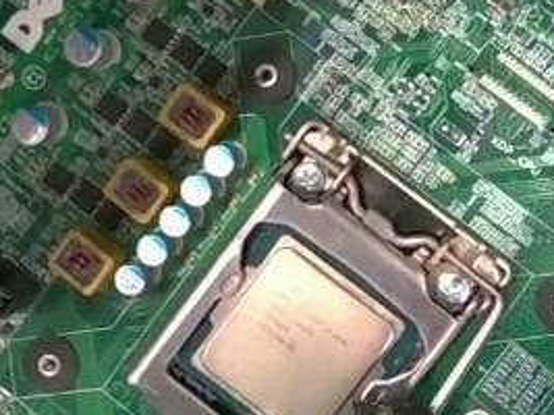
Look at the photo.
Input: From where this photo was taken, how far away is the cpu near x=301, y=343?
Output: 0.166 metres.
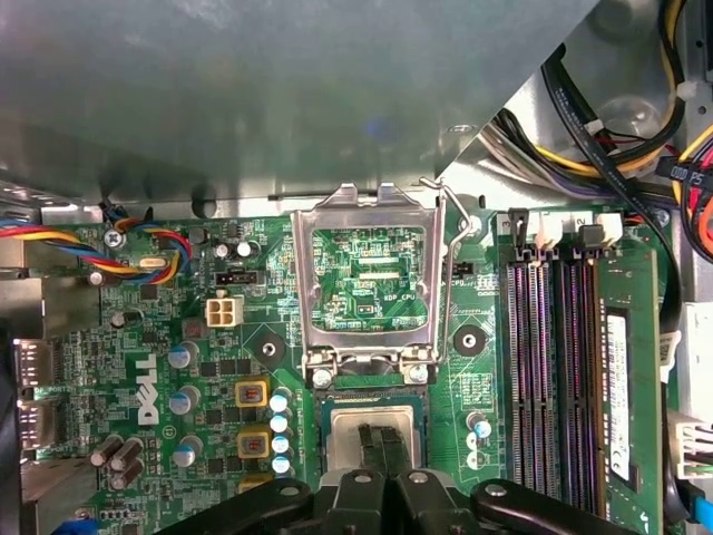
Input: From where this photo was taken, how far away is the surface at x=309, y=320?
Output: 0.156 metres.
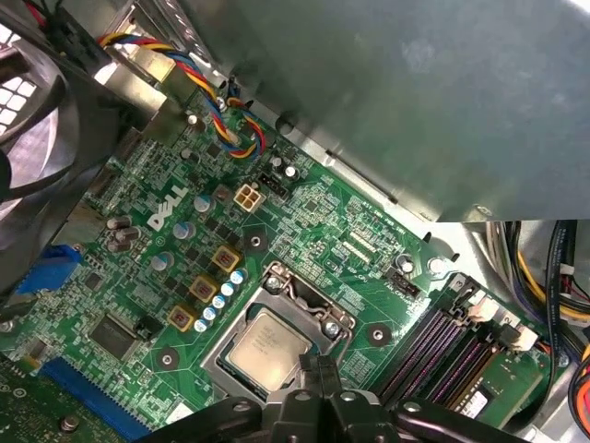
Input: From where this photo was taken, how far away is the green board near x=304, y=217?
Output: 0.181 metres.
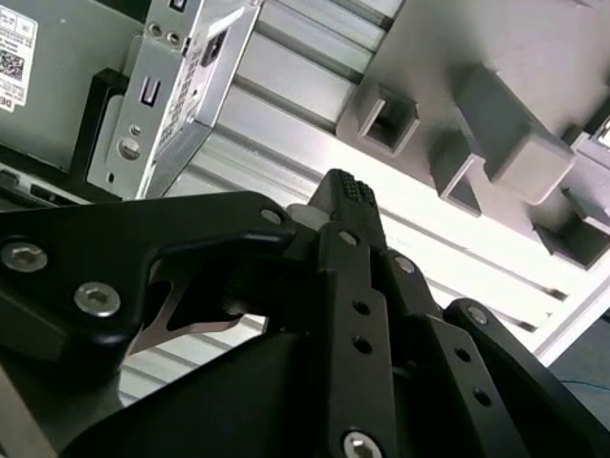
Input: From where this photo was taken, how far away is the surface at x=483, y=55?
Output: 0.335 metres.
